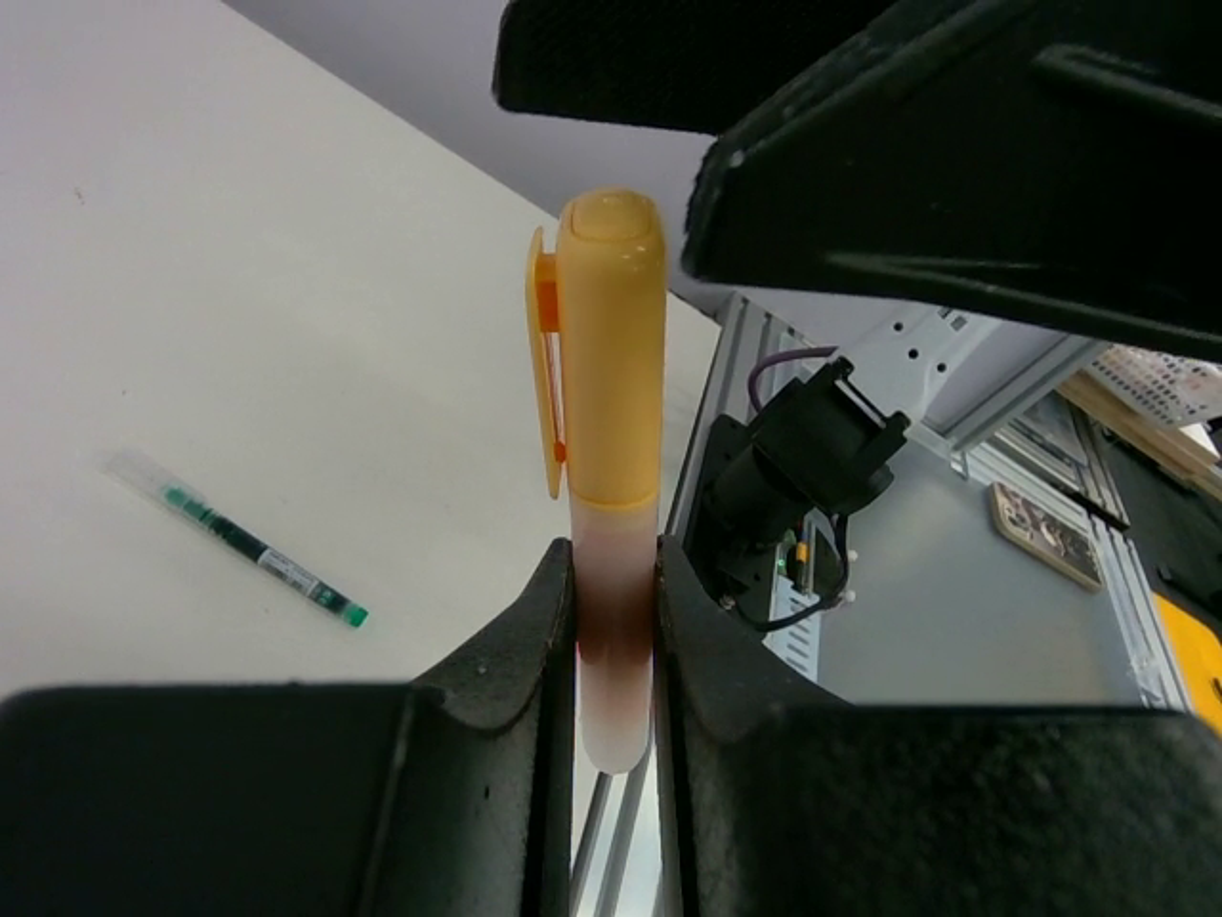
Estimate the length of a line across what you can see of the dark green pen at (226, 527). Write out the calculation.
Physical size: about 14.5 cm
Endpoints: (114, 456), (365, 616)
Apparent size = sqrt((365 - 114)^2 + (616 - 456)^2) = 298 px
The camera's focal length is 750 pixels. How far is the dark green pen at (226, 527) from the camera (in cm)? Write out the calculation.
Depth = focal length * physical size / apparent size = 750 * 14.5 / 298 = 36.5 cm
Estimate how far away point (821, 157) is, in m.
0.06
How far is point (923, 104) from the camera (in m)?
0.06
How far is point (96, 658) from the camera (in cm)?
30.8
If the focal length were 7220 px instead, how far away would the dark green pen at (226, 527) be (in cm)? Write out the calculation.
Depth = focal length * physical size / apparent size = 7220 * 14.5 / 298 = 351.3 cm
